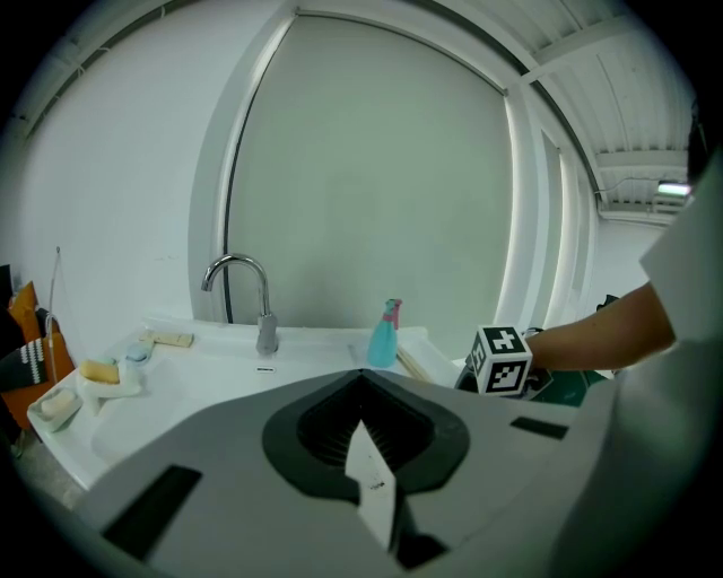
In this image, the depth of the spot at (281, 286) is roughly 64.5 cm.
Looking at the spot at (225, 334) and the spot at (468, 374), the camera sits closer to the spot at (468, 374).
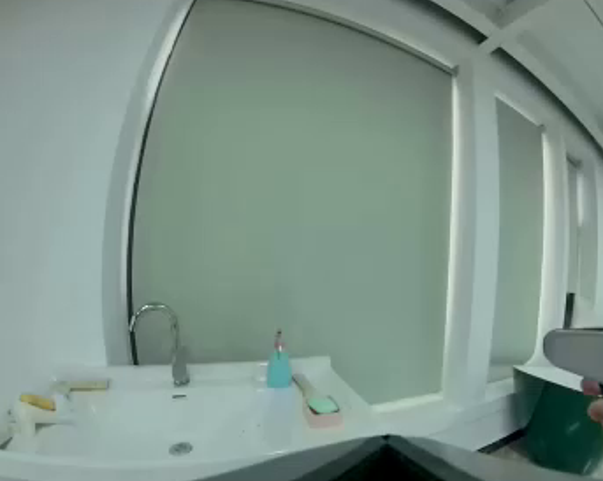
In this image, the depth of the spot at (294, 222) is roughly 118.0 cm.
Looking at the spot at (192, 353) and the spot at (370, 427), the camera sits closer to the spot at (370, 427).
